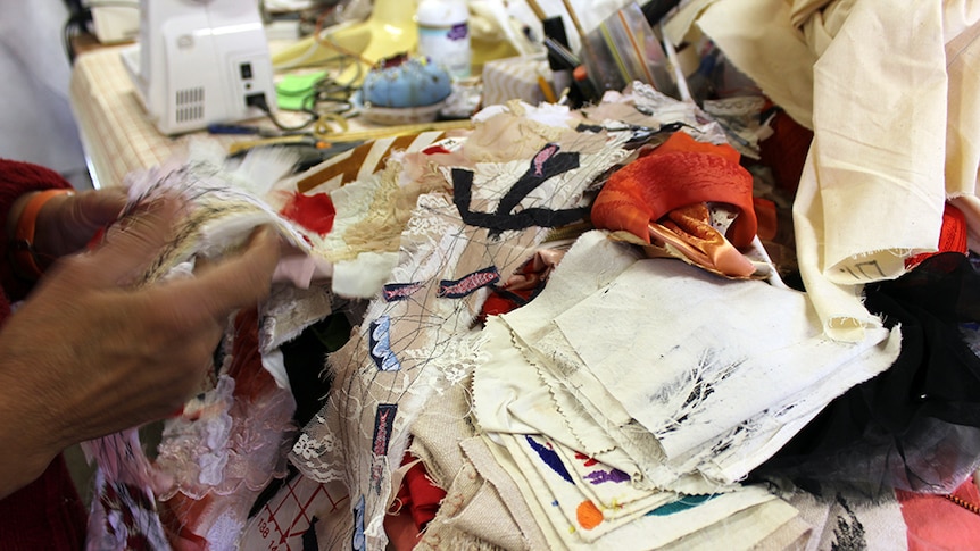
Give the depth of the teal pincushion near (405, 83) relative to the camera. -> Estimated at 863 mm.
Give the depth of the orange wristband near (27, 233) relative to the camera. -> Estimated at 551 mm.
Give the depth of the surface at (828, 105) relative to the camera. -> Estimated at 500 mm.
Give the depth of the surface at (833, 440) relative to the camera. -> Estimated at 393 mm.
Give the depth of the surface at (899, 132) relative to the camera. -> Estimated at 467 mm.
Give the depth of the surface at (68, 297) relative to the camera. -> Estimated at 378 mm.
